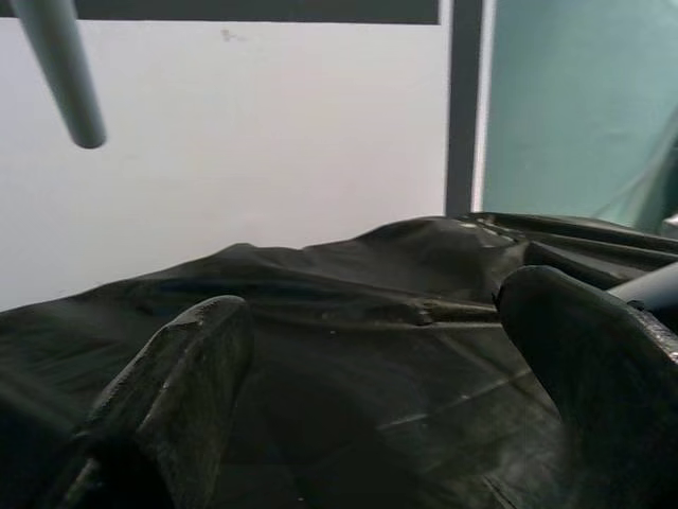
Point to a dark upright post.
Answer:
[464, 107]

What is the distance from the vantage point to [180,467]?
6.5 cm

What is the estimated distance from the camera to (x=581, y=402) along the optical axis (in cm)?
7.6

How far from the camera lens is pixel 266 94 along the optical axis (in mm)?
516

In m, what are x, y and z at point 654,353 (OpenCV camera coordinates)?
(0.045, 0.014, 0.063)

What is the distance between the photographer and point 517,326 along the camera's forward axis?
0.098 metres

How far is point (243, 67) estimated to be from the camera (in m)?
0.494

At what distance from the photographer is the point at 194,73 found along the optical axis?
1.555 feet

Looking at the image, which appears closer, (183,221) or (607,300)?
(607,300)

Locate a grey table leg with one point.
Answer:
(64, 69)

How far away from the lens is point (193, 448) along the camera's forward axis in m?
0.070

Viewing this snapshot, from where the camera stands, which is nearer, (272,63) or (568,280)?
(568,280)

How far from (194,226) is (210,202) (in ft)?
0.118

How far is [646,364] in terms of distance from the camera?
0.206 feet

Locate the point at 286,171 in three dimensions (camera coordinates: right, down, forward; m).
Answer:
(-0.076, -0.110, 0.560)

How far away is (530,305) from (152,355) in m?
0.075

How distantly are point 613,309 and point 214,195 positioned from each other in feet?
1.668

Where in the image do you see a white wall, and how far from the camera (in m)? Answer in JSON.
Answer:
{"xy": [265, 127], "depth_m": 0.528}

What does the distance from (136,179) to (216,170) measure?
9.0cm
